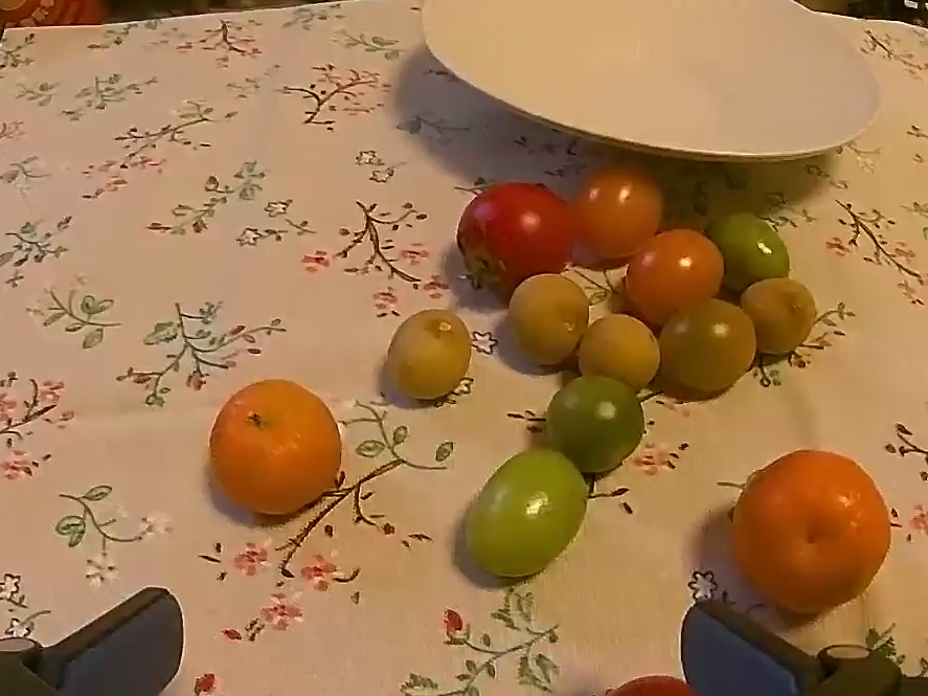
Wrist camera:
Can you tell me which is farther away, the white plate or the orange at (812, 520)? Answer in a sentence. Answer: The white plate is further.
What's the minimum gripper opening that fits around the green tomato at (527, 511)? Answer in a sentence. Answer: I'd estimate 3.5cm.
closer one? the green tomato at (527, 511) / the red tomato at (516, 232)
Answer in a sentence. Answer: Pretty sure it's the green tomato.
